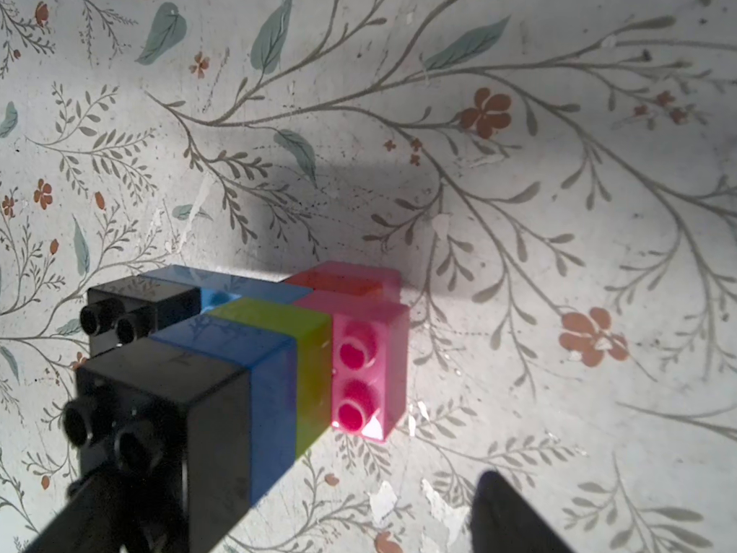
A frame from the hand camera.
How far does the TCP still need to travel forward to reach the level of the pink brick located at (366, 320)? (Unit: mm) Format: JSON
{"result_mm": 42}
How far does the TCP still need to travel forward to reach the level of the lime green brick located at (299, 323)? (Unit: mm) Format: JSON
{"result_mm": 36}
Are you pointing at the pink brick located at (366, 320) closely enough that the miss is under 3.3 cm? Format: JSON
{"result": true}
